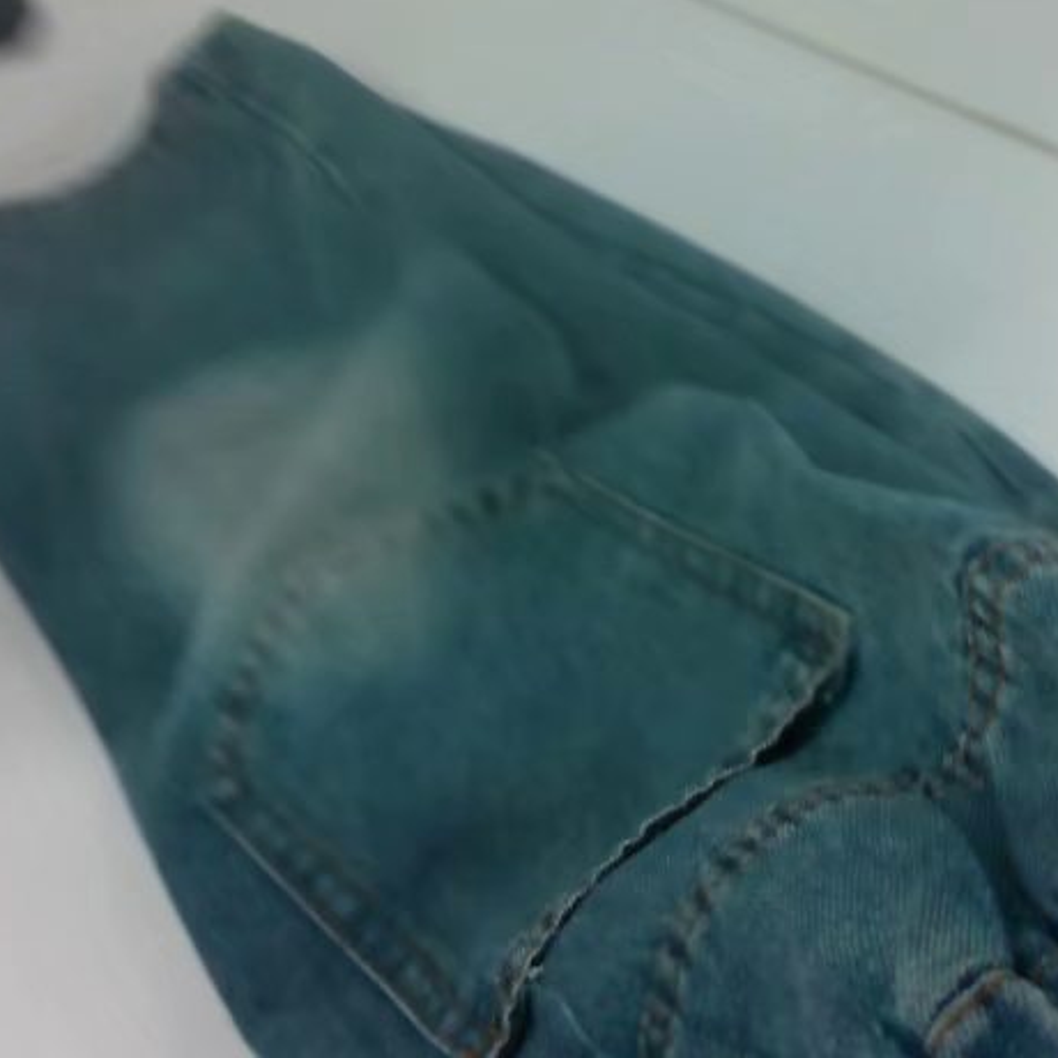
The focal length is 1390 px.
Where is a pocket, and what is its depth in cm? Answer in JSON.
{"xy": [479, 695], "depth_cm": 34.5}
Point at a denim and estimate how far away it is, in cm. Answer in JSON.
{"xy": [587, 668], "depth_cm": 34.3}
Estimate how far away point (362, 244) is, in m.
0.455
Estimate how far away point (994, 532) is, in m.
0.338
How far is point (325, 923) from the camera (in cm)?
32.2
